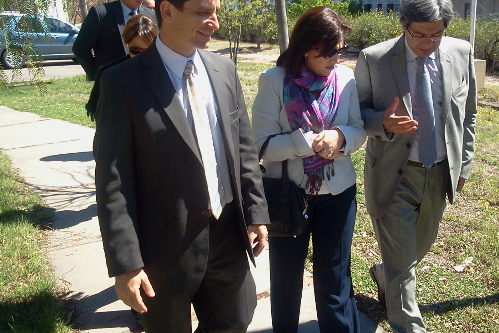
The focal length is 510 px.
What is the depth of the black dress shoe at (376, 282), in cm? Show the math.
Edges: (371, 266), (386, 309)
Physical span parallel to the image plane ≈ 29.3 cm
Apparent span = sqrt((386 - 371)^2 + (309 - 266)^2) = 46 px
Distance from the camera = focal length * physical span / apparent span = 510 * 29.3 / 46 = 324.8 cm
